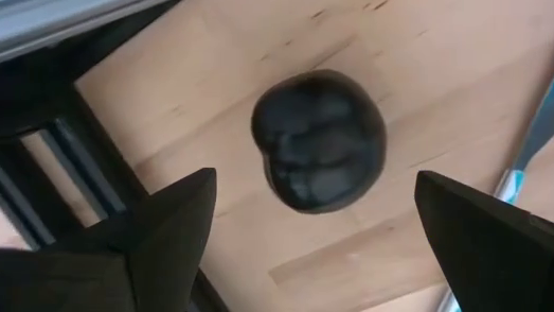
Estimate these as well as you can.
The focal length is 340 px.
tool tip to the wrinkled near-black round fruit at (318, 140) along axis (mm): 14
